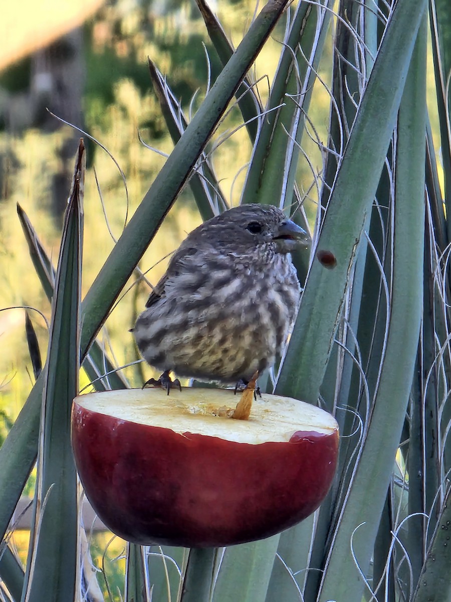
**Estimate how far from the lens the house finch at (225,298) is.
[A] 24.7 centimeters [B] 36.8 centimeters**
[B] 36.8 centimeters

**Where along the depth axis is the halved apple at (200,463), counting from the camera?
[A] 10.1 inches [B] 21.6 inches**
[A] 10.1 inches

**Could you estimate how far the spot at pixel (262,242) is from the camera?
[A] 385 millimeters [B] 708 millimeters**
[A] 385 millimeters

